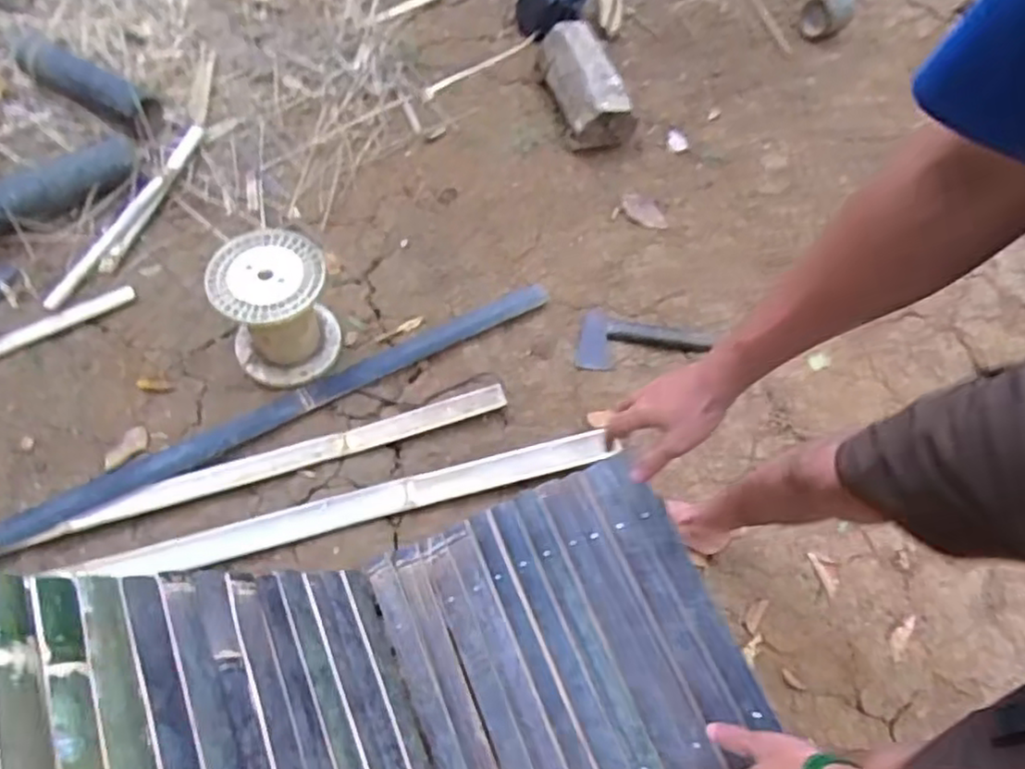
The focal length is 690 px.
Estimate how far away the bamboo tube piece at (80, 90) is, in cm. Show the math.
Edge pixels: (13, 44), (159, 124)
Actual span ~ 36.0 cm
Span in the image = sqrt((159 - 13)**2 + (124 - 44)**2) = 166 px
Depth = focal length * actual span / span in the image = 690 * 36.0 / 166 = 149.6 cm
